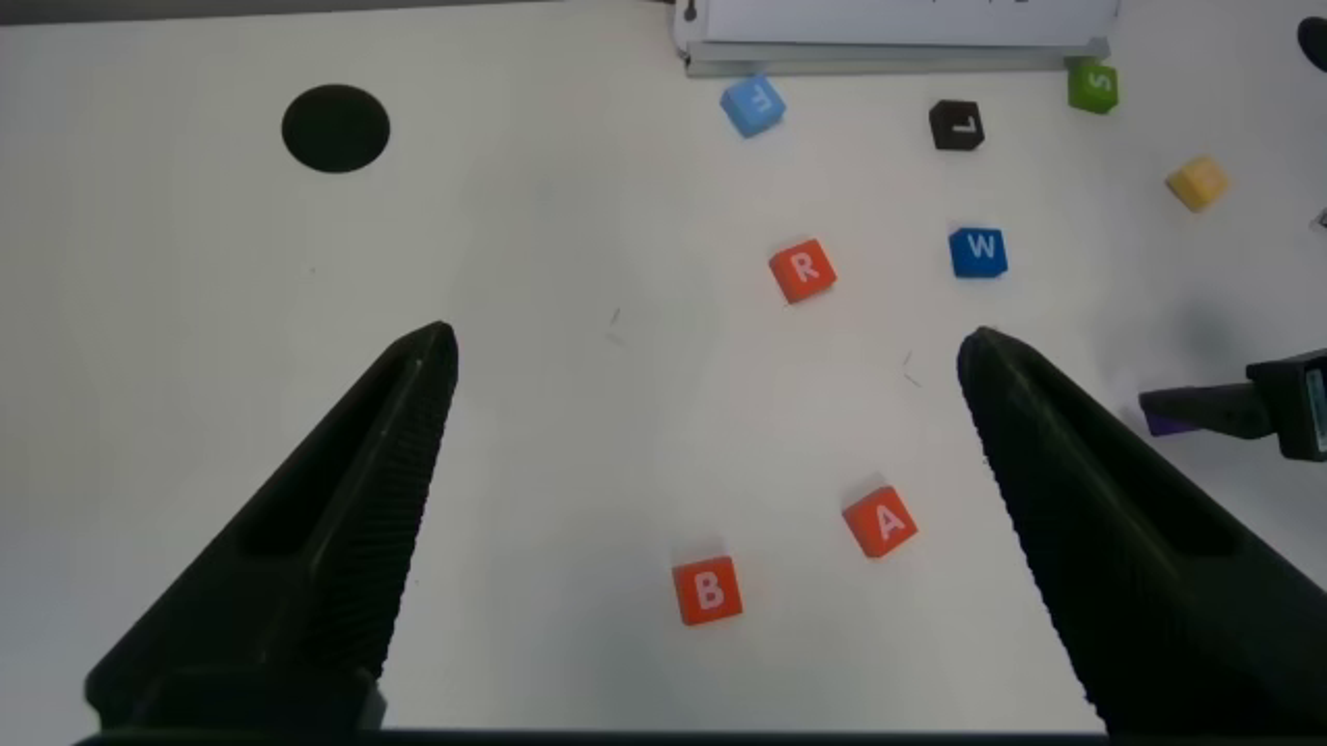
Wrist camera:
Would you mind estimating how wide the block located at [701, 579] is?
Options: 30 millimeters | 80 millimeters | 19 millimeters | 49 millimeters

30 millimeters

